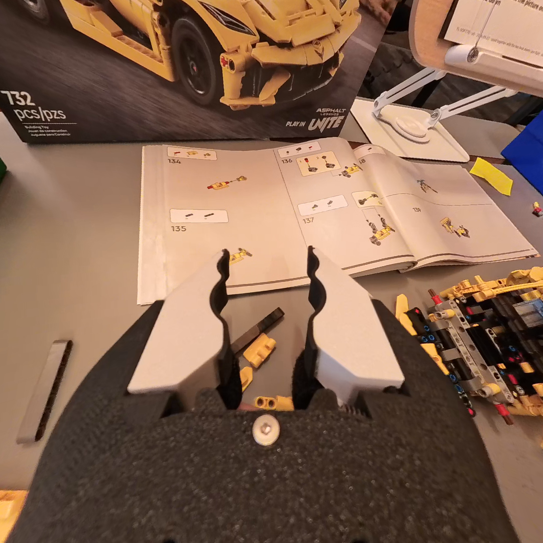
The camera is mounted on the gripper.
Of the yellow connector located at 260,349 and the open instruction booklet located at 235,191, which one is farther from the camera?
open instruction booklet

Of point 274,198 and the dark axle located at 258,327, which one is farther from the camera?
point 274,198

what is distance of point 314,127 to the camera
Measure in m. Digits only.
0.327

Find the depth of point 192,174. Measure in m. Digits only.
0.249

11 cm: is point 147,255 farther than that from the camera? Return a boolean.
True

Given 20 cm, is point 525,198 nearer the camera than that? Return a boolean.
False

